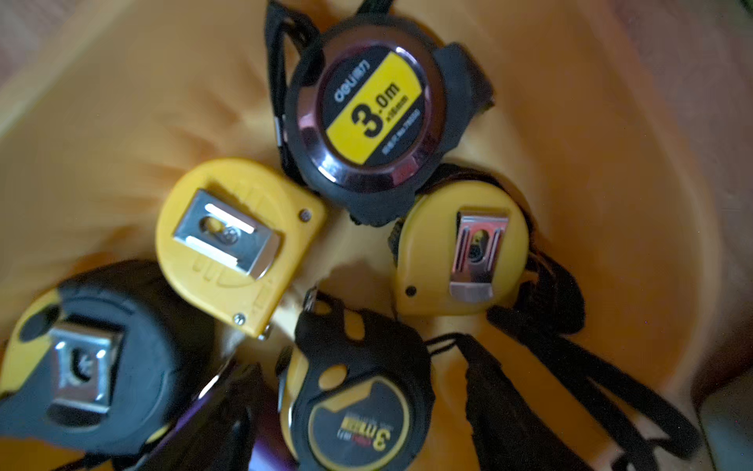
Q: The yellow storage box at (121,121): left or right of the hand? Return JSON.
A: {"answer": "left"}
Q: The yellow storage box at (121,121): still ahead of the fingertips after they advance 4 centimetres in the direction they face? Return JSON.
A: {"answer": false}
